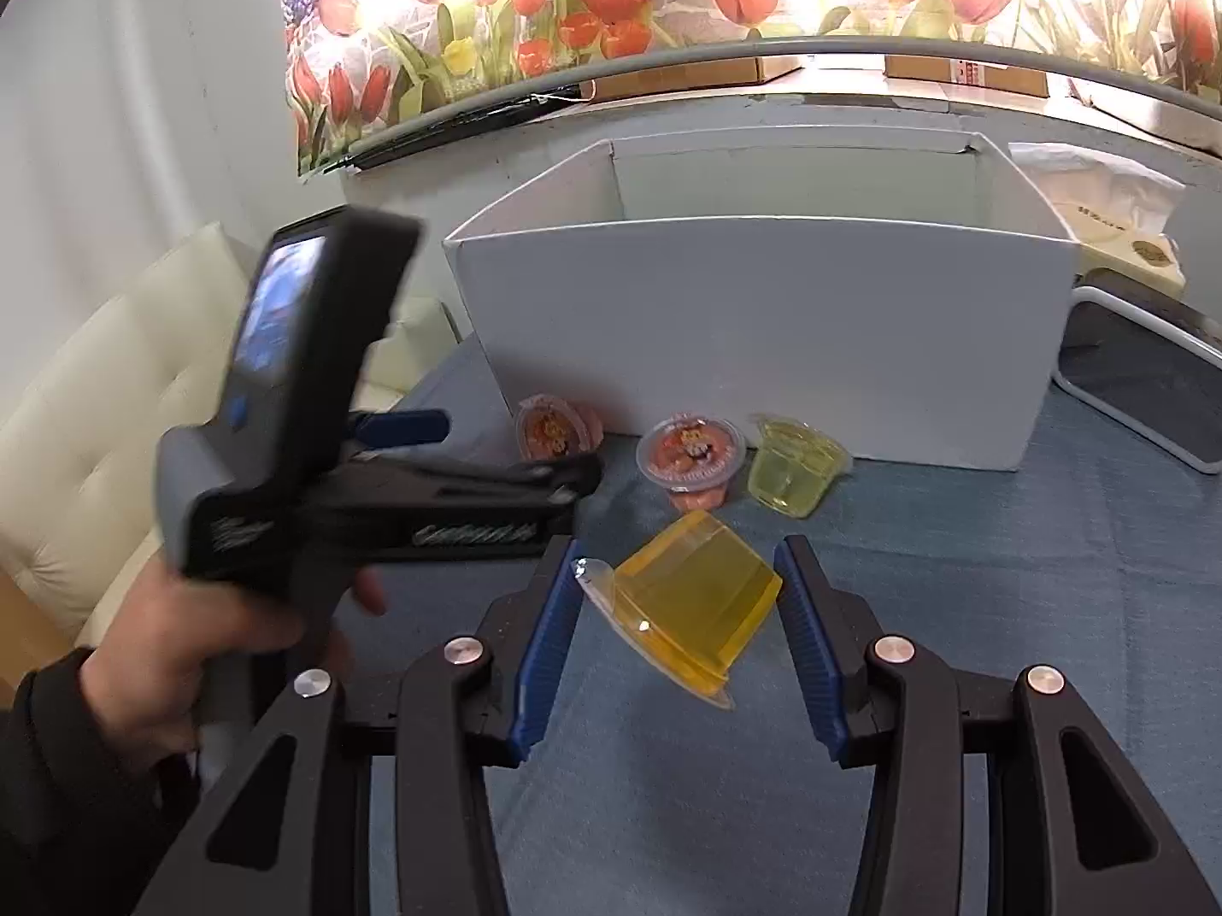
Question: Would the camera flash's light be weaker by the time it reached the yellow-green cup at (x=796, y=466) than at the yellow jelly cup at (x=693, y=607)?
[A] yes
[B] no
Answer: [A]

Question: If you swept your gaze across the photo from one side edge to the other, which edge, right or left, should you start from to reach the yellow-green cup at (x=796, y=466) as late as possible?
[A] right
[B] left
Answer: [B]

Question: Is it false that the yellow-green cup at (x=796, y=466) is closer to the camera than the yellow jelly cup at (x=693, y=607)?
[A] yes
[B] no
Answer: [A]

